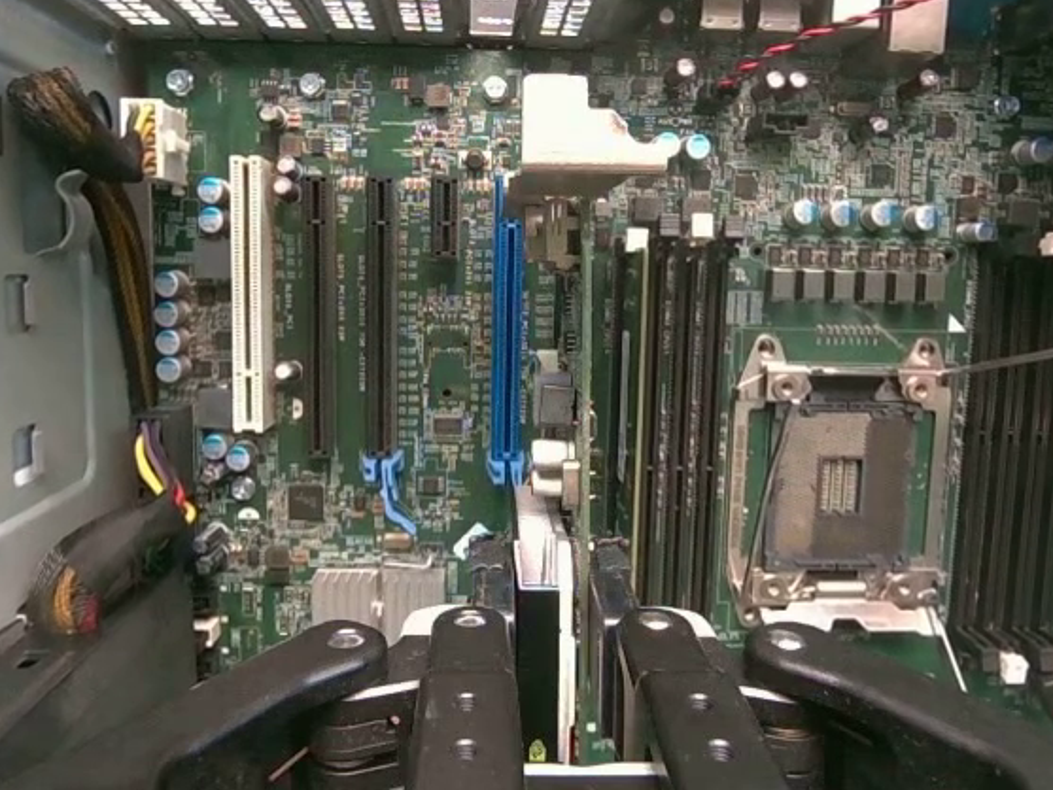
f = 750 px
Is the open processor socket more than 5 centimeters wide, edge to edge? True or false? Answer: True.
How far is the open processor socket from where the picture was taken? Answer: 25.5 centimeters.
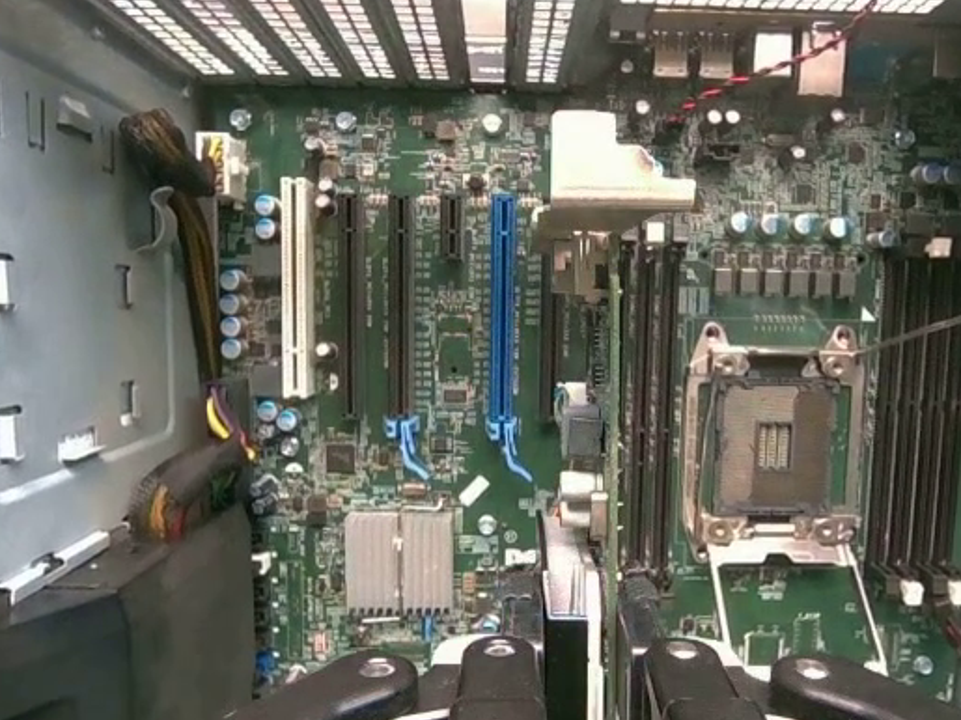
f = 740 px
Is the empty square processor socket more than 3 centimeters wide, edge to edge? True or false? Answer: True.
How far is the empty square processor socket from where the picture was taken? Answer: 31.1 centimeters.
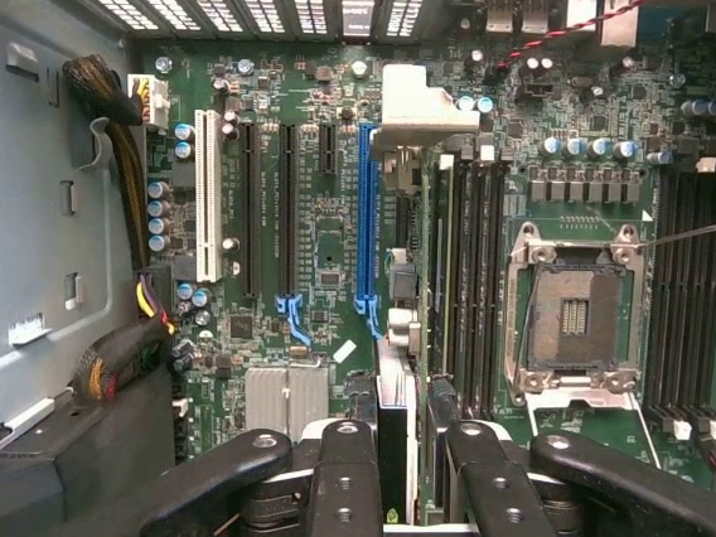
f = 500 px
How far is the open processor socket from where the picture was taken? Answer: 27.3 centimeters.
